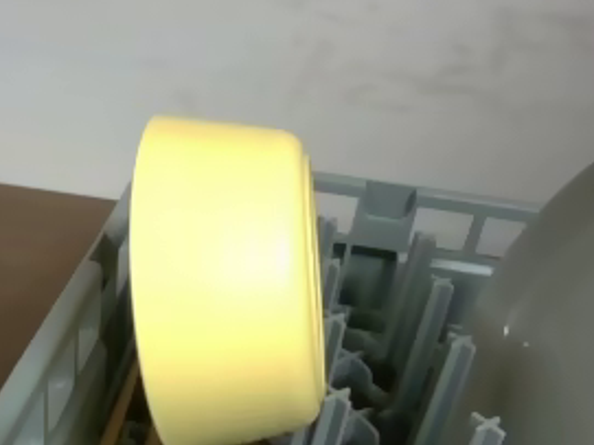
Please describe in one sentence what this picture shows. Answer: A smooth yellow object with rounded edges stands in a grey plastic rack with upright prongs, against a pale wall, with a blurred grey shape at the right edge.
Which one's nearer, the spot at pixel 183,321 or the spot at pixel 435,139? Answer: spot at pixel 183,321
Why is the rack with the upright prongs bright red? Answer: It is grey, not red.
Compare the depth of the spot at pixel 128,75 and the point seen at 229,279; which is closer to the camera? Answer: point seen at 229,279
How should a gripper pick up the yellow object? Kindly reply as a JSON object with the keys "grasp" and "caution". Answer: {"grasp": "Hold it gently but firmly by its edge and lift it straight up", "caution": "Avoid catching the upright prongs of the rack"}
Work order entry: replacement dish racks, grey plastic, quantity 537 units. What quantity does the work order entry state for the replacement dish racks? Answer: The work order entry states a quantity of 537 units.
